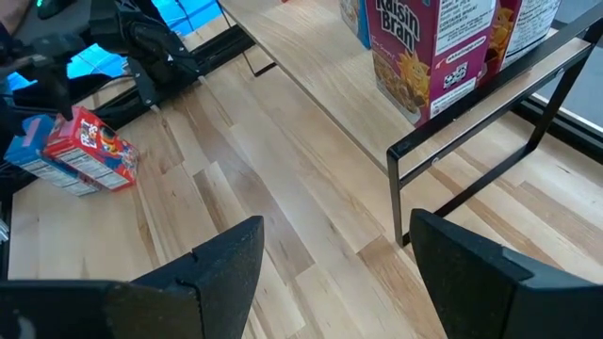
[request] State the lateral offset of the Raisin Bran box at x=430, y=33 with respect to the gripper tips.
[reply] I'd say 5.4 cm right.
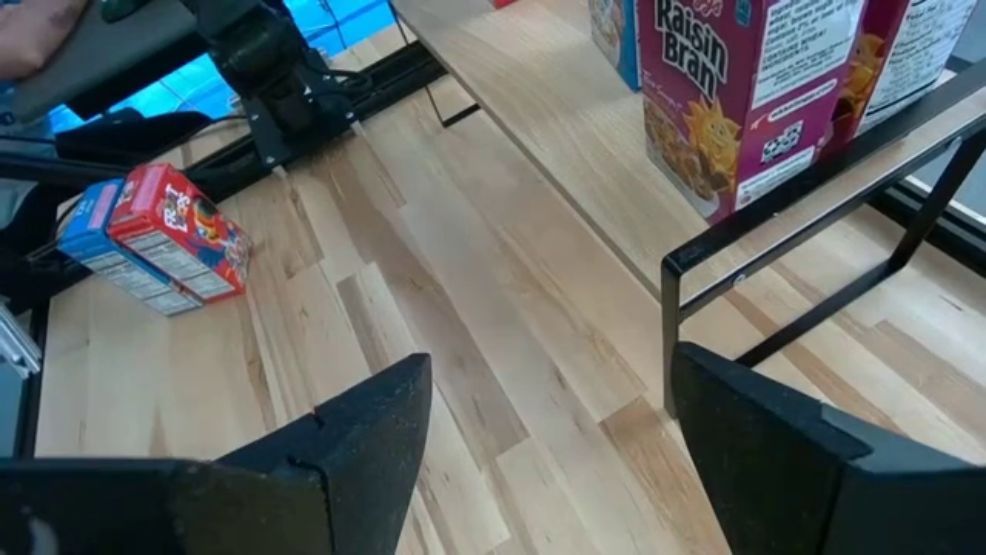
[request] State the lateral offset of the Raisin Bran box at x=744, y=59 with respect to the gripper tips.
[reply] I'd say 6.5 cm right.
